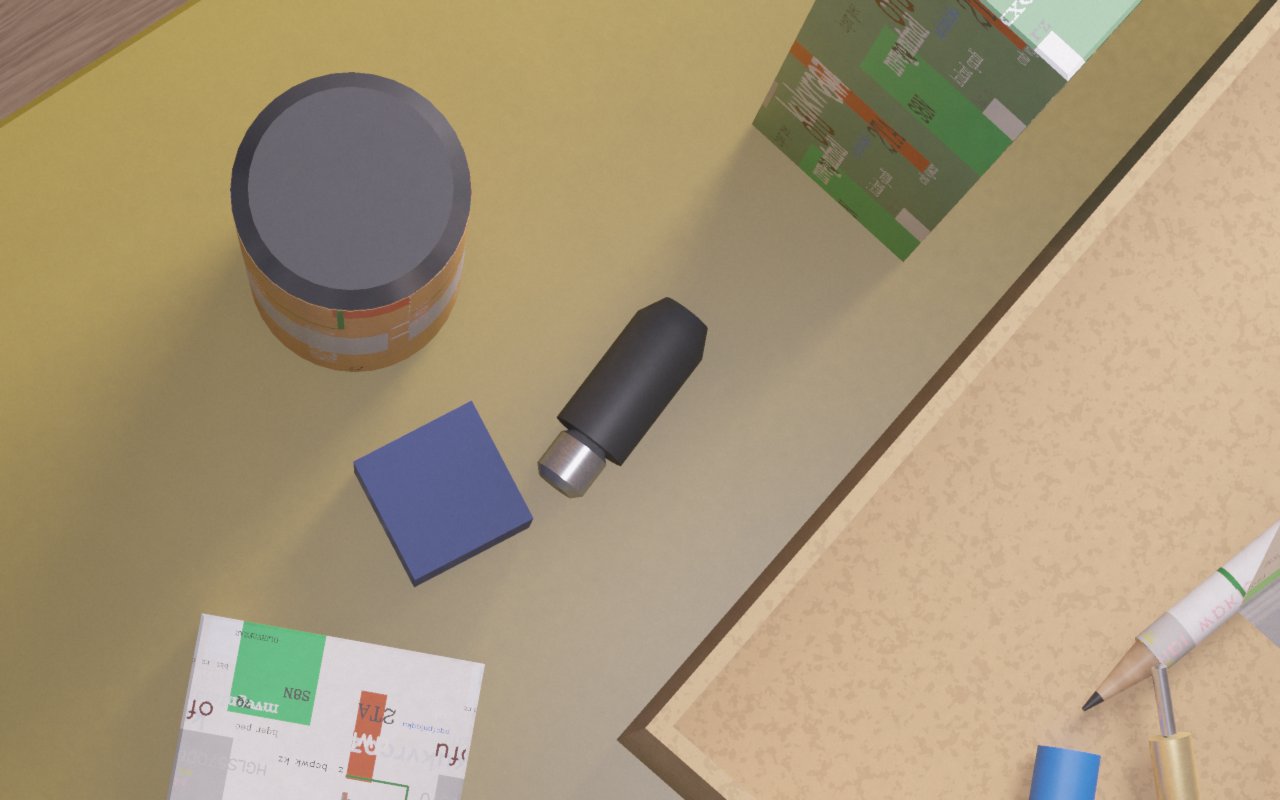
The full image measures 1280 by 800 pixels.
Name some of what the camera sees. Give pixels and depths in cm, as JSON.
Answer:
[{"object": "block", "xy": [442, 493], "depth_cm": 103.0}, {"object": "plug", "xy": [624, 395], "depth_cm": 104.7}]

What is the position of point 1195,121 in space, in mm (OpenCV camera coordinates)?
(125, -63, 960)

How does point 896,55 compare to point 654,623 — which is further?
point 654,623

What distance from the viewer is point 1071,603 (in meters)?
1.066

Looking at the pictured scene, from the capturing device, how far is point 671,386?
41.42 inches

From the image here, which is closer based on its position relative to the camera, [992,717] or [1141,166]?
[1141,166]

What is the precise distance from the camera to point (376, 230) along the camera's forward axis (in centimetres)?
93.3

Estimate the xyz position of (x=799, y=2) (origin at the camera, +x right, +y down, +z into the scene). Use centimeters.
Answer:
(4.0, -10.1, 108.0)

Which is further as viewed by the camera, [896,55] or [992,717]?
[992,717]

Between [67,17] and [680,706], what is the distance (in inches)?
37.22

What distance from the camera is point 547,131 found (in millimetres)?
1073

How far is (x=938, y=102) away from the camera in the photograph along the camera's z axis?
907 millimetres

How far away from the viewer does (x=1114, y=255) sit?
1.075 meters

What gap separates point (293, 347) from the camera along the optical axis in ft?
3.433

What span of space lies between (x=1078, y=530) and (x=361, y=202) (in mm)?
230

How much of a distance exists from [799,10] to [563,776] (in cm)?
20.2

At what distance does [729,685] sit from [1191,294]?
0.153 meters

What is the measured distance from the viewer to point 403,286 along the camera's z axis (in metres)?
0.934
